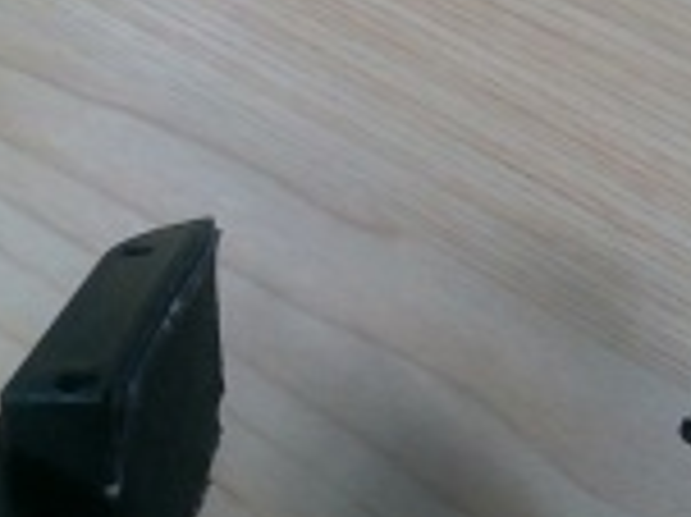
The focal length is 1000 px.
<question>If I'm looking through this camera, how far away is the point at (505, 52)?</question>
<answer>16 centimeters</answer>
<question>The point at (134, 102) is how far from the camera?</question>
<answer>15 centimeters</answer>
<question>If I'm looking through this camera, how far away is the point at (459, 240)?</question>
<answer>14 centimeters</answer>
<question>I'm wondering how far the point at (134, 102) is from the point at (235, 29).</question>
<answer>2 centimeters</answer>
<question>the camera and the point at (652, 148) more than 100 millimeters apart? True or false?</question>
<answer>true</answer>
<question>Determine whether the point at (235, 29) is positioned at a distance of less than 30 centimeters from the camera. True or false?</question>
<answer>true</answer>
